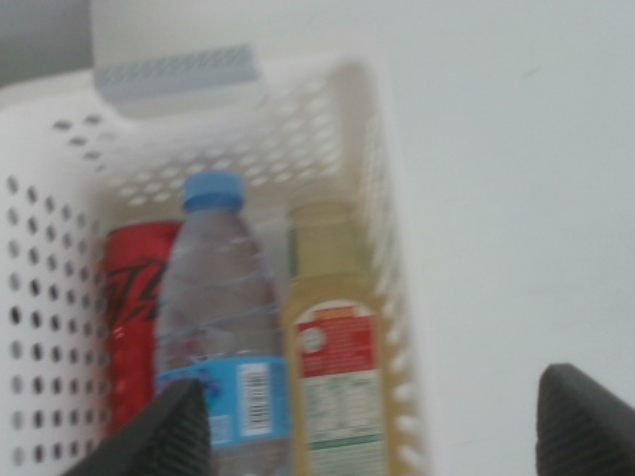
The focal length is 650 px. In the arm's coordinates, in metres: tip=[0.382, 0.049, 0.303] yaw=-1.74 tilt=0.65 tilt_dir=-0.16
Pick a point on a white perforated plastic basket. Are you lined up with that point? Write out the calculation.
White perforated plastic basket: at (23, 285)
Going straight down, the gripper lands at: (377, 435)
Offset right in the image ~ -0.162 m
Offset up in the image ~ 0.072 m
Image right, in the arm's axes = (cos(yaw), sin(yaw)) = (cos(-1.74), sin(-1.74)) = (-0.168, -0.986)
Image up, in the arm's axes = (-sin(yaw), cos(yaw)) = (0.986, -0.168)
Move = offset right * image right + offset up * image up = -0.162 * (-0.168, -0.986) + 0.072 * (0.986, -0.168) = (0.098, 0.148) m
Target = tip + move = (0.382, 0.049) + (0.098, 0.148) = (0.480, 0.197) m
Length of the move = sqrt(0.098**2 + 0.148**2) = 0.178 m
Lined up (within 0.02 m)? 0.178 >= 0.02, so no
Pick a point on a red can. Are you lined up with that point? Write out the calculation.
Red can: at (134, 291)
Going straight down, the gripper lands at: (377, 435)
Offset right in the image ~ -0.135 m
Offset up in the image ~ 0.082 m
Image right, in the arm's axes = (cos(yaw), sin(yaw)) = (cos(-1.74), sin(-1.74)) = (-0.168, -0.986)
Image up, in the arm's axes = (-sin(yaw), cos(yaw)) = (0.986, -0.168)
Move = offset right * image right + offset up * image up = -0.135 * (-0.168, -0.986) + 0.082 * (0.986, -0.168) = (0.104, 0.119) m
Target = tip + move = (0.382, 0.049) + (0.104, 0.119) = (0.486, 0.168) m
Length of the move = sqrt(0.104**2 + 0.119**2) = 0.158 m
Lined up (within 0.02 m)? 0.158 >= 0.02, so no
